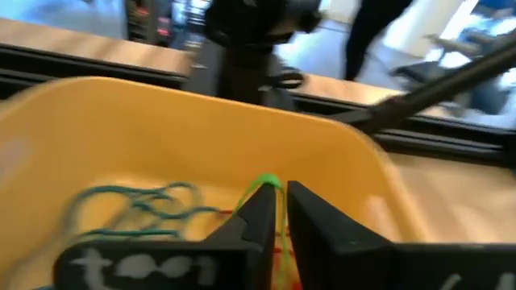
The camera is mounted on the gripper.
**Question:** Tell me how much farther the gripper must advance to line up with the shallow yellow-orange plastic bin at [121, 138]. Reply in plain English.
**Answer:** 0.080 m.

**Question:** Is the closest approach of the TCP's axis to the shallow yellow-orange plastic bin at [121, 138] within 0.044 m? Answer yes or no.
**Answer:** No

